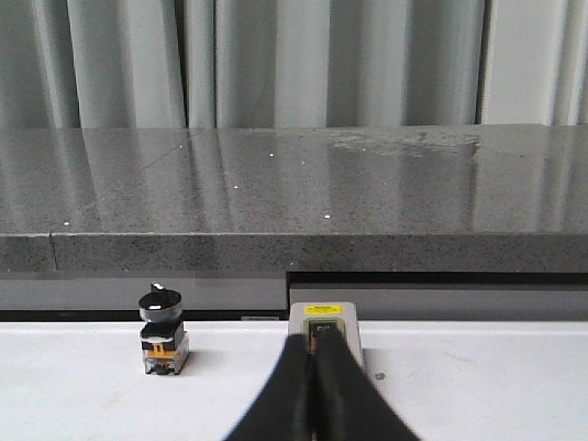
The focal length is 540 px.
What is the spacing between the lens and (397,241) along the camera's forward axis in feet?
1.644

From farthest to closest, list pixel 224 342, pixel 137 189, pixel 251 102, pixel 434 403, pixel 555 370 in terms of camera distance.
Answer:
pixel 251 102
pixel 137 189
pixel 224 342
pixel 555 370
pixel 434 403

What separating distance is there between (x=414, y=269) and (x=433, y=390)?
0.388 feet

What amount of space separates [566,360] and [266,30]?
2.804 feet

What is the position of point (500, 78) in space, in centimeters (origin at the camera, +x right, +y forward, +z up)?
(40.5, 106.0, 27.8)

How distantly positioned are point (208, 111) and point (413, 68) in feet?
1.391

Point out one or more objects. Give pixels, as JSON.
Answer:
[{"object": "grey box", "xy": [324, 321]}]

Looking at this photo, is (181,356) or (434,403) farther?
(181,356)

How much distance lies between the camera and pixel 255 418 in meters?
0.079

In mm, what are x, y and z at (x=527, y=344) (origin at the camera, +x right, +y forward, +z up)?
(214, 493, -114)

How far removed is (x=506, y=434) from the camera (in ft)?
1.260

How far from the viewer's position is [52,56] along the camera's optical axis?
1097 mm

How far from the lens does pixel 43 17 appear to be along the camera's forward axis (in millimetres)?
1068

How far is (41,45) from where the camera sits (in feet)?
3.623

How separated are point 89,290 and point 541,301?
452 millimetres

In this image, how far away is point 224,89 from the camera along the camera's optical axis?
3.570 ft

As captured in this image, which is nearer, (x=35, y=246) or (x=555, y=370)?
(x=555, y=370)

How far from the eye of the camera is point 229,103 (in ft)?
3.625
